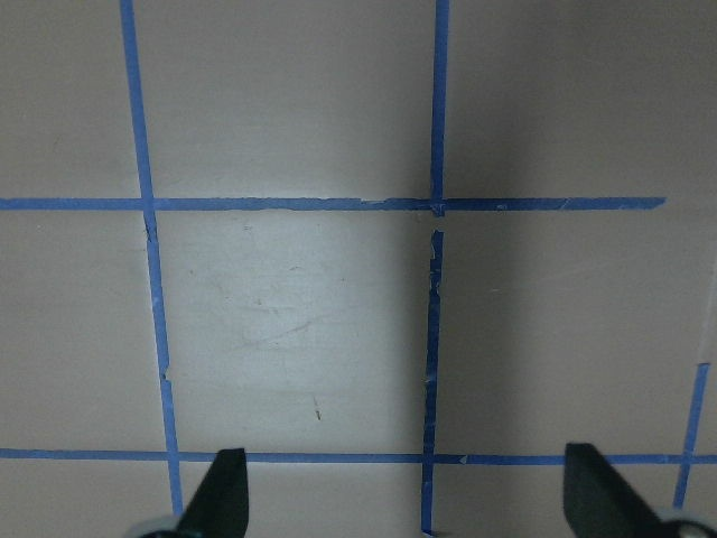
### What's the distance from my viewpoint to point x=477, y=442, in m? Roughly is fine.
approximately 0.48 m

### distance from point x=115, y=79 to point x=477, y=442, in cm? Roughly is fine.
approximately 44 cm

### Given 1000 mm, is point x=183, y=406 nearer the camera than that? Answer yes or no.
yes

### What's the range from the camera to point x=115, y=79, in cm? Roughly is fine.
approximately 41 cm

